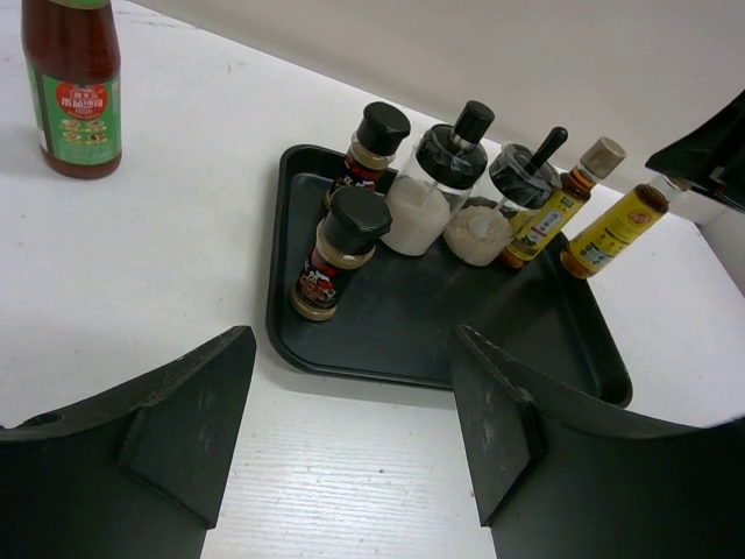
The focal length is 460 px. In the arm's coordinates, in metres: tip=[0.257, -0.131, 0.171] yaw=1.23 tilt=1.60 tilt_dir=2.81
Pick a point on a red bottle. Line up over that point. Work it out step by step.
Red bottle: at (71, 46)
Going straight down, the gripper lands at: (241, 482)
Offset right in the picture ~ -0.161 m
Offset up in the picture ~ 0.196 m
Picture right, in the arm's axes = (cos(yaw), sin(yaw)) = (cos(1.23), sin(1.23)) = (0.334, 0.942)
Picture up, in the arm's axes = (-sin(yaw), cos(yaw)) = (-0.942, 0.334)
Move = offset right * picture right + offset up * picture up = -0.161 * (0.334, 0.942) + 0.196 * (-0.942, 0.334) = (-0.238, -0.086) m
Target = tip + move = (0.257, -0.131) + (-0.238, -0.086) = (0.019, -0.217) m
Distance to move = sqrt((-0.238)**2 + (-0.086)**2) = 0.253 m
Lined up before moving (within 0.02 m)? 0.253 >= 0.02, so no
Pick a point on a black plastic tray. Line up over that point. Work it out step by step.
Black plastic tray: at (399, 309)
Going straight down, the gripper lands at: (241, 482)
Offset right in the picture ~ 0.107 m
Offset up in the picture ~ 0.156 m
Picture right, in the arm's axes = (cos(yaw), sin(yaw)) = (cos(1.23), sin(1.23)) = (0.334, 0.942)
Picture up, in the arm's axes = (-sin(yaw), cos(yaw)) = (-0.942, 0.334)
Move = offset right * picture right + offset up * picture up = 0.107 * (0.334, 0.942) + 0.156 * (-0.942, 0.334) = (-0.111, 0.153) m
Target = tip + move = (0.257, -0.131) + (-0.111, 0.153) = (0.146, 0.022) m
Distance to move = sqrt((-0.111)**2 + 0.153**2) = 0.189 m
Lined up before moving (within 0.02 m)? 0.189 >= 0.02, so no
